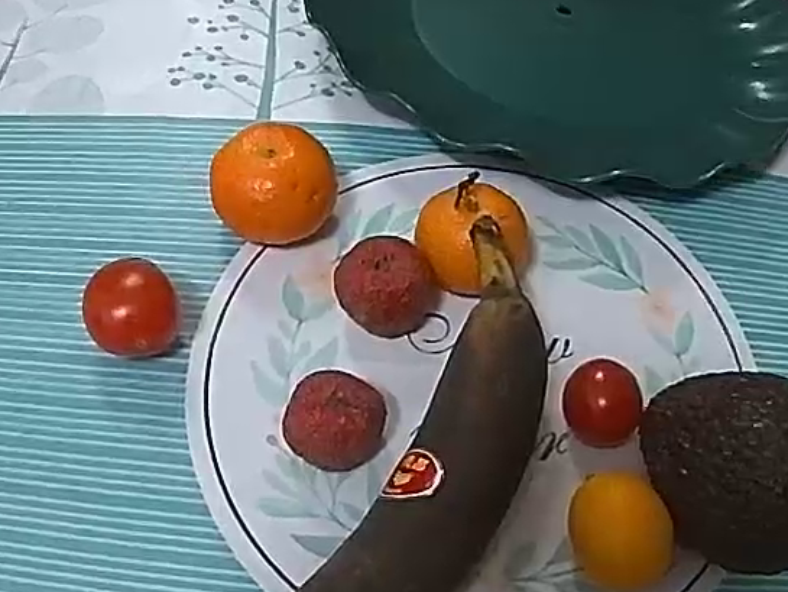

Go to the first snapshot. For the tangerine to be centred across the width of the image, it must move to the right.
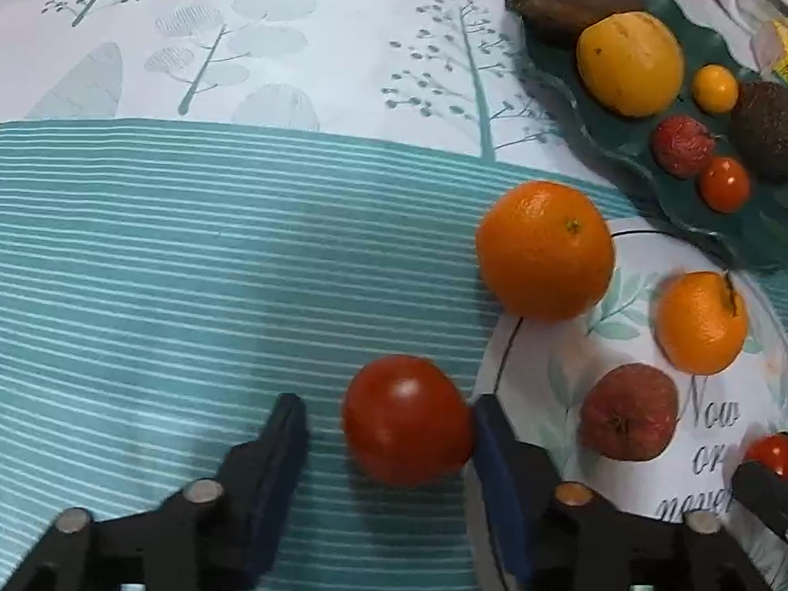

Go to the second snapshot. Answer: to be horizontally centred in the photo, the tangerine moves left.
